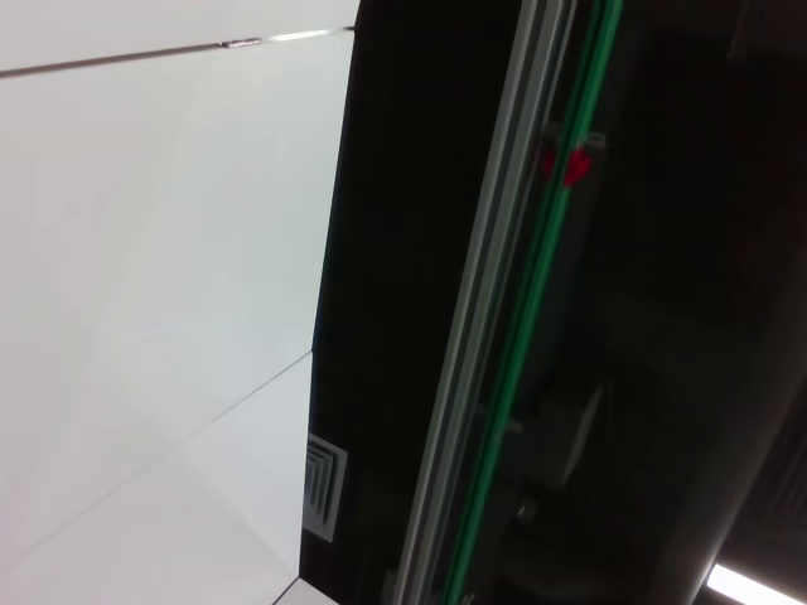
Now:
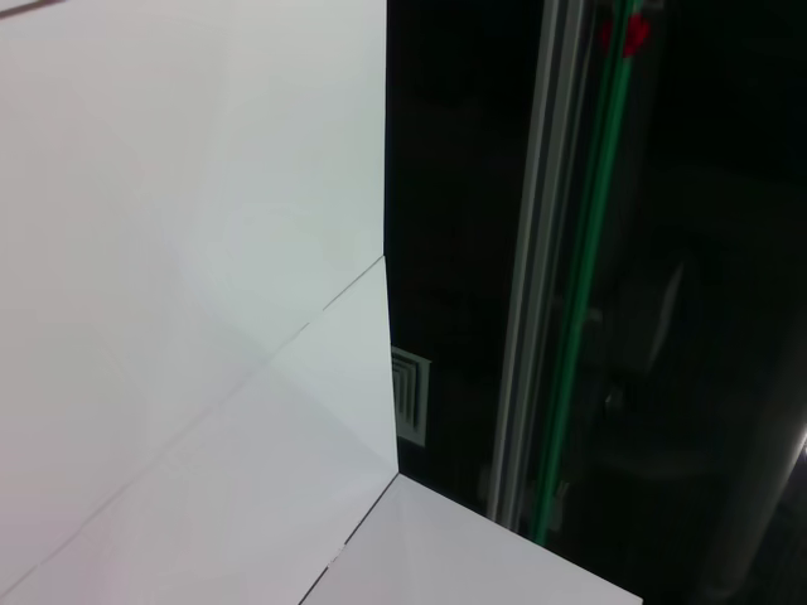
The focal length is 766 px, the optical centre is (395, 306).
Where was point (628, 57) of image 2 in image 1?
[568, 186]
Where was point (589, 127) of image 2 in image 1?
[526, 246]
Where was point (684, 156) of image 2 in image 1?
[611, 285]
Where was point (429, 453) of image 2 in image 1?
[336, 551]
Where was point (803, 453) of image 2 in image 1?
[704, 586]
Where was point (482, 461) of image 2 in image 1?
[388, 566]
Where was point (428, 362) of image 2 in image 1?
[346, 454]
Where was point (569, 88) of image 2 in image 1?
[510, 207]
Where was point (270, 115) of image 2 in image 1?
[213, 205]
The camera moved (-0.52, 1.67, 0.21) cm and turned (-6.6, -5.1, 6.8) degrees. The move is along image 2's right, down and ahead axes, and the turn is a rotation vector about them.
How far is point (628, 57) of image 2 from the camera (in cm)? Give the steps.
In image 1: (568, 186)
Lens distortion: small
With the camera's turn undone = (568, 186) rotated by (6.6, 5.1, -6.8) degrees = (625, 64)
Disparity in y = 64 - 57 = 7 px, too small to triangulate
Estimated depth ~ 221.7 cm
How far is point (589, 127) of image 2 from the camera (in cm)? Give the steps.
In image 1: (526, 246)
Lens distortion: small
With the camera's turn undone = (526, 246) rotated by (6.6, 5.1, -6.8) degrees = (587, 134)
Disparity in y = 134 - 127 = 7 px, too small to triangulate
Estimated depth ~ 237.5 cm
